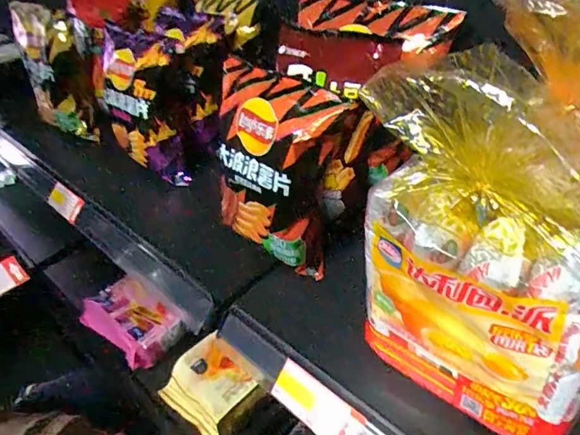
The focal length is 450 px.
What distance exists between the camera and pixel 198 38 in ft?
2.223

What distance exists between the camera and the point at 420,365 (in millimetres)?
377

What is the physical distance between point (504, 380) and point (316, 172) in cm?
24.4

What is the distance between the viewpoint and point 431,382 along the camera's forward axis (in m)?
0.378

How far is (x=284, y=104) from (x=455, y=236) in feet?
0.734

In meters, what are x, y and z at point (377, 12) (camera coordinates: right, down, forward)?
(0.104, -0.243, 0.526)

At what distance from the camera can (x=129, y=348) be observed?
0.785 meters

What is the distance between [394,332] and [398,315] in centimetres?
2.6

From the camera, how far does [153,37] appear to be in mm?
632

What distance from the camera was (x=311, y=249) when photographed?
0.495 metres

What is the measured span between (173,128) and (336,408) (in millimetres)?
445

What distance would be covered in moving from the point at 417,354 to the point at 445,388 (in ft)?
0.117

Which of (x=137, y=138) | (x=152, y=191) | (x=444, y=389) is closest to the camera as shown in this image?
(x=444, y=389)

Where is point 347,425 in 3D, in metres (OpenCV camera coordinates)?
(0.050, 0.181, 0.388)

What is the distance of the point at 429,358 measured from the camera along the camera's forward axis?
36.3 cm

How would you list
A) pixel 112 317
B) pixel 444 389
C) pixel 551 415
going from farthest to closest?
pixel 112 317
pixel 444 389
pixel 551 415

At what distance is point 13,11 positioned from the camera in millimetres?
768

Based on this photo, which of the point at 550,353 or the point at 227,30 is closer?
the point at 550,353

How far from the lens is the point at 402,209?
0.309 meters

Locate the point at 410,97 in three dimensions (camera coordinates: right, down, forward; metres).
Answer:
(0.076, -0.075, 0.279)

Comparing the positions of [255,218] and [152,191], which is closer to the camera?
[255,218]

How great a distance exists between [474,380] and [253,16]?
60.0 cm
